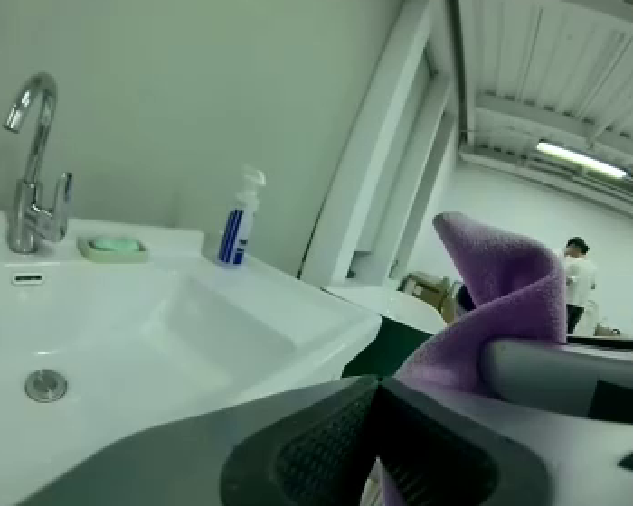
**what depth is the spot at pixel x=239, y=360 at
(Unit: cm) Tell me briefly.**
Roughly 44.8 cm from the viewpoint.

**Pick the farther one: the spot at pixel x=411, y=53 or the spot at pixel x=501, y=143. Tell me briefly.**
the spot at pixel x=501, y=143

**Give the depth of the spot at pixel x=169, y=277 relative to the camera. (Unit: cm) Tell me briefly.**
Roughly 53.3 cm.

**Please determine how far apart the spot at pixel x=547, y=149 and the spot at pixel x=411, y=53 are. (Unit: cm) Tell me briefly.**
About 238.7 cm apart.

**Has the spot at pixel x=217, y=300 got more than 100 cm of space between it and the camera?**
nope

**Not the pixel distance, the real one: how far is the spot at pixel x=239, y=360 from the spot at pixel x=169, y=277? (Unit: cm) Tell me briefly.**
Approximately 22.5 cm.

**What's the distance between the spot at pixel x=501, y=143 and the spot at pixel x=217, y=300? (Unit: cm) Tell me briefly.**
Close to 430.4 cm.

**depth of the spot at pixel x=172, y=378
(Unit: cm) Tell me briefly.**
The spot at pixel x=172, y=378 sits about 41.7 cm away.

